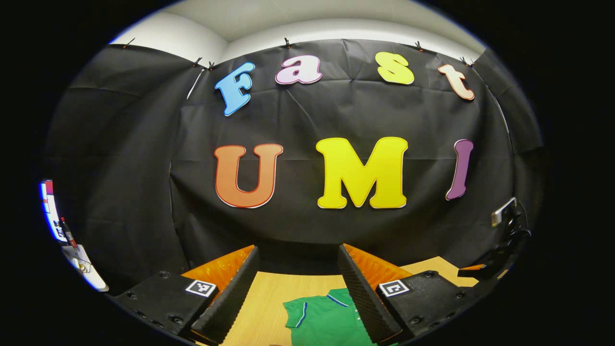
For the log: distance between the spot at 311,251 and the spot at 181,161? (Unit: cm) Roughly is fine.
75
How far is it from the spot at 344,63 over to the spot at 242,110? (Unit: cm) Roughly is fine.
51
How far off is the spot at 316,289 from the spot at 225,89? (Unit: cm) Roughly is fine.
108
Please report the distance between the lens and the spot at 225,89. (Unit: cm) Roughly is fine.
59
What's the depth to the spot at 316,289? (Unit: cm) Roughly is fine.
42
Estimate depth: the spot at 181,161. (Unit: cm) Roughly is fine.
55
How far into the scene is the spot at 242,110, counting from the camera? (Unit: cm) Roughly is fine.
57
Depth estimate for the spot at 344,63, please. (Unit: cm) Roughly is fine.
49
